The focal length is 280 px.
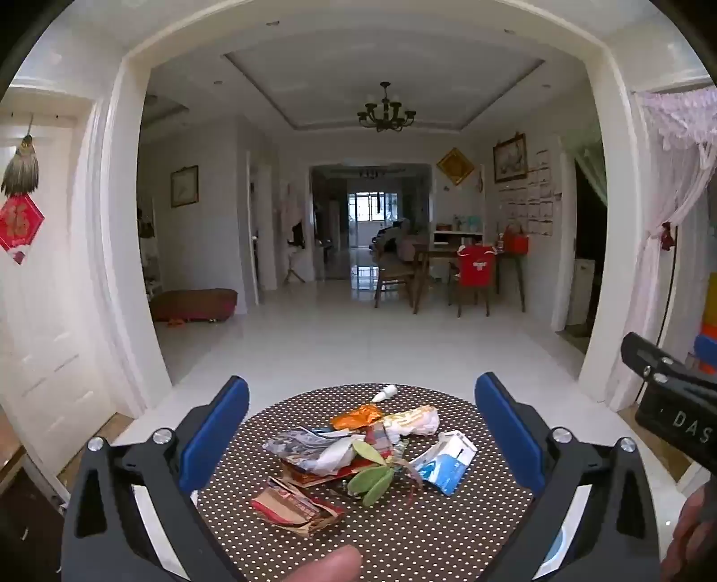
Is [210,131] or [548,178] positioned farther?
[210,131]

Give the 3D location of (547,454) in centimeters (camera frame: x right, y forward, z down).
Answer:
(5.8, 6.1, 4.8)

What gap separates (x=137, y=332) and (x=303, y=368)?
1.26 m

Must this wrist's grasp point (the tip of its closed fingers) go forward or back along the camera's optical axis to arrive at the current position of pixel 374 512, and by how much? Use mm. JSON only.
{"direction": "forward", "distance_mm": 156}

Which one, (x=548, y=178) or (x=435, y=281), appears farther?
(x=435, y=281)

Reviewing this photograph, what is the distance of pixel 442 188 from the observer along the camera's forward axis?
4.39 metres

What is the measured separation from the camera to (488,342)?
7.711ft

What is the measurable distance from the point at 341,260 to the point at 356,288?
112.6 centimetres

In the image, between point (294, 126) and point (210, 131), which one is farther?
point (294, 126)

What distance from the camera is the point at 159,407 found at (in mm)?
1418

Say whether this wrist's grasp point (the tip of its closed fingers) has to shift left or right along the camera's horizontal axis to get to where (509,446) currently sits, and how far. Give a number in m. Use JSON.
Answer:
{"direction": "right", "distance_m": 0.055}

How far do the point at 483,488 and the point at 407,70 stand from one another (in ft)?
10.70

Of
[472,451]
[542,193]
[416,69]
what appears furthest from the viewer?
[542,193]

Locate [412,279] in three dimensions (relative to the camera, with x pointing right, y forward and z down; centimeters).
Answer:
(72.2, 371.4, -28.4)

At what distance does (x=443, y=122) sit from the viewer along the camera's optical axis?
364.0cm

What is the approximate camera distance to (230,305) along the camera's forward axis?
314.6 cm

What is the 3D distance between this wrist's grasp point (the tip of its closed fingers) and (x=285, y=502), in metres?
0.26

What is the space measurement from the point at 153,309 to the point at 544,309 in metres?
4.85

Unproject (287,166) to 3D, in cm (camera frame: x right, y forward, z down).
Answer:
(-126.8, 434.9, -234.7)

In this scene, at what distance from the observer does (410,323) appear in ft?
9.45

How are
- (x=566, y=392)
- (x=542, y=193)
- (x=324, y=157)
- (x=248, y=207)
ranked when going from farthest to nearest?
(x=324, y=157) > (x=248, y=207) > (x=542, y=193) > (x=566, y=392)

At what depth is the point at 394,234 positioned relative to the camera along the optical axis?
17.064 feet

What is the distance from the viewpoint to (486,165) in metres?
3.80

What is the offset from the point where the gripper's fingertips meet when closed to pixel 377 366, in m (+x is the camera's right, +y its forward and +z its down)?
(0.134, 1.933, 0.472)

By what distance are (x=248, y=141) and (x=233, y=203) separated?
0.99 metres

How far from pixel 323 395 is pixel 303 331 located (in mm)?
2243

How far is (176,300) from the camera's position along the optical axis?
2997mm
